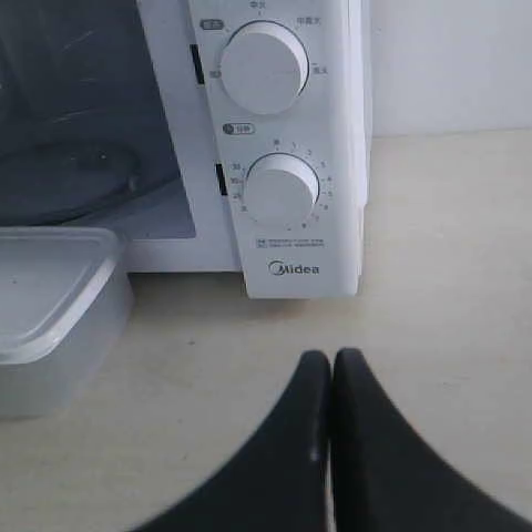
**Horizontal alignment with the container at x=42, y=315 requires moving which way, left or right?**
left

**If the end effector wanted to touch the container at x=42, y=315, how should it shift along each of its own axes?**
left 177 millimeters / down 89 millimeters / forward 202 millimeters

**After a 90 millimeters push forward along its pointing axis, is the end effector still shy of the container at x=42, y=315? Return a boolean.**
true

